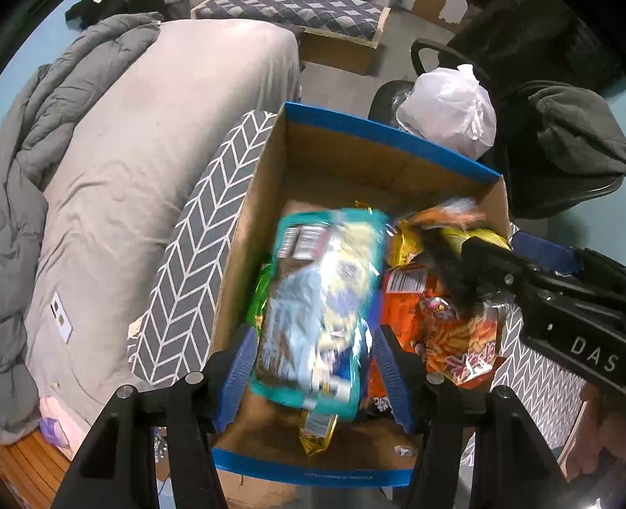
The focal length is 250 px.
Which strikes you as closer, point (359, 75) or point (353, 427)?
point (353, 427)

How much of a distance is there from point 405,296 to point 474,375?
0.081 metres

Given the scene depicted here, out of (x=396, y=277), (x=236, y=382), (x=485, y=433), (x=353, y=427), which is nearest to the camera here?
(x=485, y=433)

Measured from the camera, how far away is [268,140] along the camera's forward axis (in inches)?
7.05

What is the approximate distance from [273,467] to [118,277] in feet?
1.939

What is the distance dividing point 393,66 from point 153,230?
1.671 metres

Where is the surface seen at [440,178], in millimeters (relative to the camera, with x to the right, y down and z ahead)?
(134, -81, 232)

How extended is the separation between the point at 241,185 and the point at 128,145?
0.595 metres

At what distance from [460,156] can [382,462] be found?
29.8 centimetres

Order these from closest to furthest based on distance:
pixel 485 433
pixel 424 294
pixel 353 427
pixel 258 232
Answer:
1. pixel 485 433
2. pixel 424 294
3. pixel 258 232
4. pixel 353 427

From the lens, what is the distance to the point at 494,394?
60 mm

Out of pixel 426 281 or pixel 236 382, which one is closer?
pixel 236 382

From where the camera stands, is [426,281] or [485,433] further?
[426,281]

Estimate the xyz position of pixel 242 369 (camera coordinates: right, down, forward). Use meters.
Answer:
(-0.029, 0.047, 0.092)

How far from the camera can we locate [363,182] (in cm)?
28.7

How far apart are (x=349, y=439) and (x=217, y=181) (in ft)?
1.104

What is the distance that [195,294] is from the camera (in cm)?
25.8

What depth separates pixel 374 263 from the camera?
17.6 cm

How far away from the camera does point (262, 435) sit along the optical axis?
0.650ft

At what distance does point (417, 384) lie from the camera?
0.074 m

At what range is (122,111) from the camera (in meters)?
0.574

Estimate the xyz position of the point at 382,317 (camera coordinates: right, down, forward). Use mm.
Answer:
(52, 47, 179)

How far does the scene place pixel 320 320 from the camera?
16.5 centimetres
